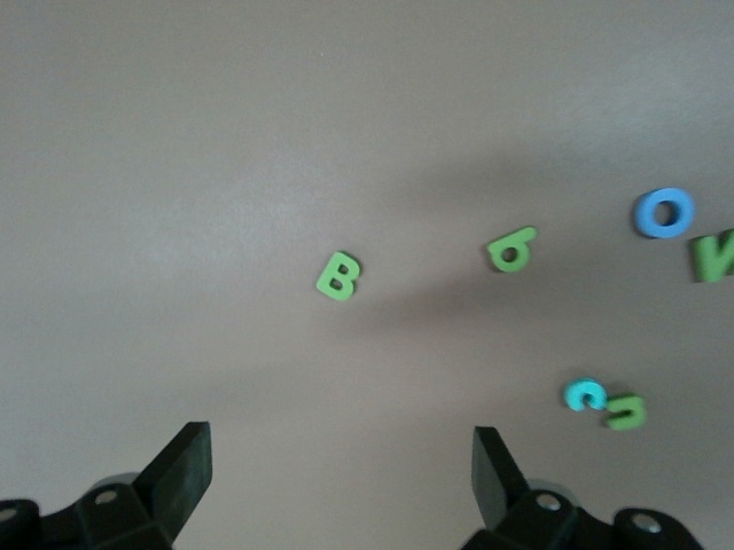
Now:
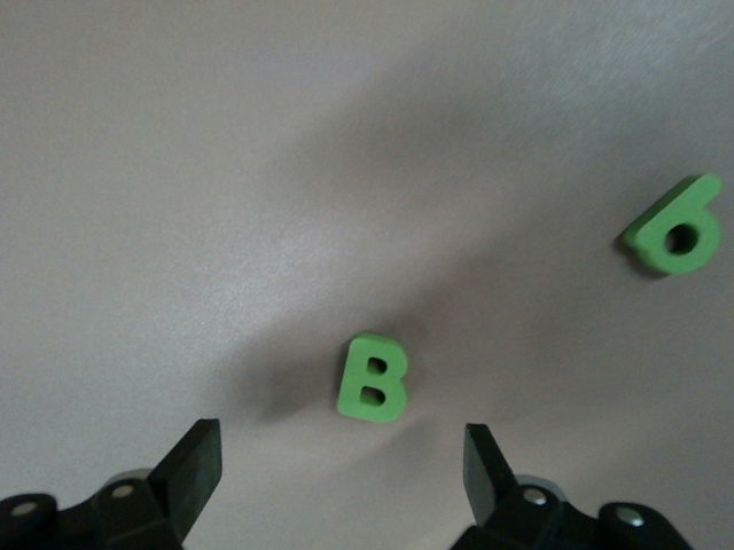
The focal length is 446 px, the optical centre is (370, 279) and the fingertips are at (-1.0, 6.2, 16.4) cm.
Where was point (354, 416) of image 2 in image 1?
[324, 292]
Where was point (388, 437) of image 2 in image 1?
[341, 308]
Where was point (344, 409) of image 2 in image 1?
[320, 287]
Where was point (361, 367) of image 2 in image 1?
[335, 267]
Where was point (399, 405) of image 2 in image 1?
[349, 292]
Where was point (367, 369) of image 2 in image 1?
[338, 269]
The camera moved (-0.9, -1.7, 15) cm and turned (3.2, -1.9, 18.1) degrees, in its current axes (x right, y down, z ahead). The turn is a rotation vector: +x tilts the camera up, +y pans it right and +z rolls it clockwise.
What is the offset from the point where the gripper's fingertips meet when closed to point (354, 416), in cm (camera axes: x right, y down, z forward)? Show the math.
In image 1: (324, 292)
Lens distortion: small
Corrected for the turn = (324, 292) rotated by (-3.2, 1.9, -18.1) degrees = (349, 328)
Disparity in y = 328 - 416 = -88 px
Pixels from centre = 328 - 279 = 49 px
Depth = (focal length × move down - pixels from centre × move ahead) / disparity = (446 × (-1.7) - 49 × 15) / (-88) = (-758.2 - 735) / (-88) = -1493.2 / (-88) = 17.0 cm
Right of the camera = (x - centre x) × depth / focal length = (354 - 370) × 17.0 / 446 = -0.6 cm
Down from the camera = (y - centre y) × depth / focal length = (416 - 279) × 17.0 / 446 = 5.2 cm
From the fingertips = (right, down, depth) - fingertips = (-0.6, 5.2, 17.0) - (-1.0, 6.2, 16.4) = (0.4, -1.0, 0.6) cm
Between the fingers? maybe
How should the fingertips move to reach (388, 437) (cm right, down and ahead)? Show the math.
In image 1: (341, 308)
Lens distortion: small
Corrected for the turn = (341, 308) rotated by (-3.2, 1.9, -18.1) degrees = (370, 338)
Disparity in y = 338 - 437 = -99 px
Pixels from centre = 338 - 279 = 59 px
Depth = (focal length × move down - pixels from centre × move ahead) / disparity = (446 × (-1.7) - 59 × 15) / (-99) = (-758.2 - 885) / (-99) = -1643.2 / (-99) = 16.6 cm
Right of the camera = (x - centre x) × depth / focal length = (388 - 370) × 16.6 / 446 = 0.7 cm
Down from the camera = (y - centre y) × depth / focal length = (437 - 279) × 16.6 / 446 = 5.9 cm
From the fingertips = (right, down, depth) - fingertips = (0.7, 5.9, 16.6) - (-1.0, 6.2, 16.4) = (1.7, -0.3, 0.2) cm
Between the fingers? yes
